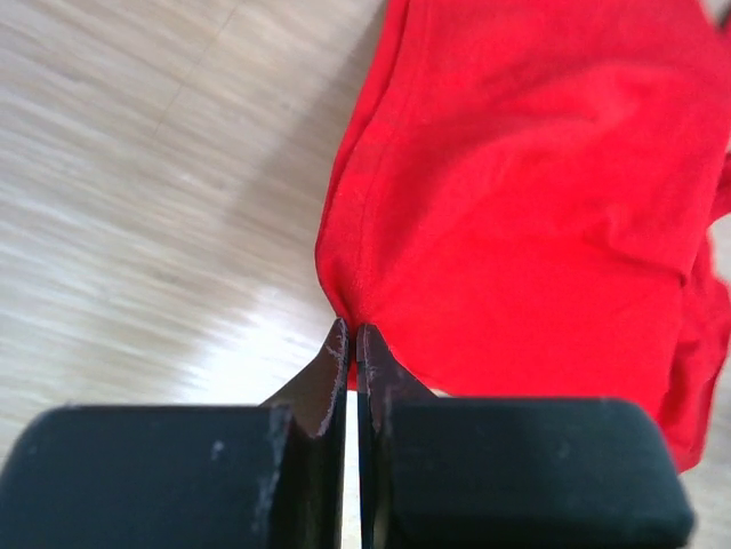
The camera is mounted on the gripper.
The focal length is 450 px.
depth from camera for the spot at pixel 696,117 -> 35.5 cm.
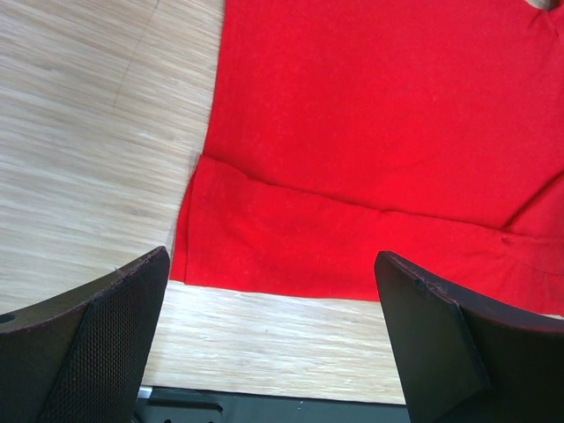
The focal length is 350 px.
depth from camera for the spot at pixel 282,42 -> 31.1 cm.
